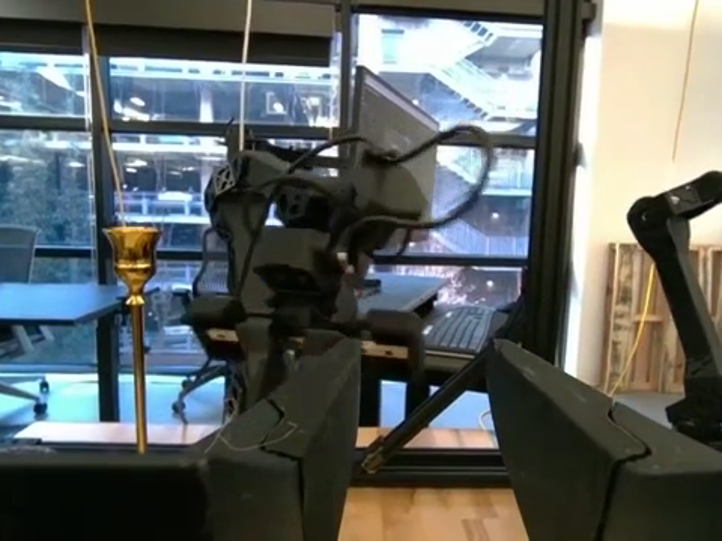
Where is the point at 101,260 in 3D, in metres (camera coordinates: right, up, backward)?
(-1.740, 0.065, -3.309)

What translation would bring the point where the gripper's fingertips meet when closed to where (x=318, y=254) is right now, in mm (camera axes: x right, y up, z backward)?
(-45, 32, -248)

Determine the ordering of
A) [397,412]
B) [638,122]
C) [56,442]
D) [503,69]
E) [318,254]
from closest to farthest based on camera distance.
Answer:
[318,254] < [56,442] < [397,412] < [638,122] < [503,69]

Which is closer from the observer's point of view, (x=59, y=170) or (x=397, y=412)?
(x=397, y=412)

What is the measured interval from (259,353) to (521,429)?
12.10 inches

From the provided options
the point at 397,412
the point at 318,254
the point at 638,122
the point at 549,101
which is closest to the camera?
the point at 318,254

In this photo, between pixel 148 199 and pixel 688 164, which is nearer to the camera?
pixel 688 164

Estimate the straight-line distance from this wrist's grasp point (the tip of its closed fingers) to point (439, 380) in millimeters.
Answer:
923

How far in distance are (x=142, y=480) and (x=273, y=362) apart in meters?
0.339

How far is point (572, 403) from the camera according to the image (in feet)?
0.238

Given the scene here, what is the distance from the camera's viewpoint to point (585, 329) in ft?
10.750

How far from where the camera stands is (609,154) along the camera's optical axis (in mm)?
2845

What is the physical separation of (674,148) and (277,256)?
3.156 metres

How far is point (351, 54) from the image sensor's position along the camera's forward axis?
300.9 centimetres

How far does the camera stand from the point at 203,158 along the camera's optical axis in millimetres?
3259

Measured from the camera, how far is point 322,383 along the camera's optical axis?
80 millimetres

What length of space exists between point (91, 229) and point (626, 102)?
136.00 inches

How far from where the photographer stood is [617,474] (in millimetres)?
56

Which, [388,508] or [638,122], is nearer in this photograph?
[388,508]

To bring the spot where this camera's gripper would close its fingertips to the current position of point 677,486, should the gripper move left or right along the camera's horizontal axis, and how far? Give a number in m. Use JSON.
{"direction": "right", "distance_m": 0.018}

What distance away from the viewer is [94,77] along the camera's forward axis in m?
3.103

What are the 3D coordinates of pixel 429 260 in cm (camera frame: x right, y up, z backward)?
(47.6, 6.7, -337.8)

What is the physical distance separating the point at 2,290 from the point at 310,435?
2786 millimetres

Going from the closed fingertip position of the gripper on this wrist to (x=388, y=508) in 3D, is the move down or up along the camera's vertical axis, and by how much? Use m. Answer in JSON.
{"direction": "down", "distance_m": 0.276}

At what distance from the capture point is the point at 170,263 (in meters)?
3.338

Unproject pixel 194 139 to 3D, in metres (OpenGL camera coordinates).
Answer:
(-1.091, 0.864, -3.234)

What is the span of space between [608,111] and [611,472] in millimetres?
3226
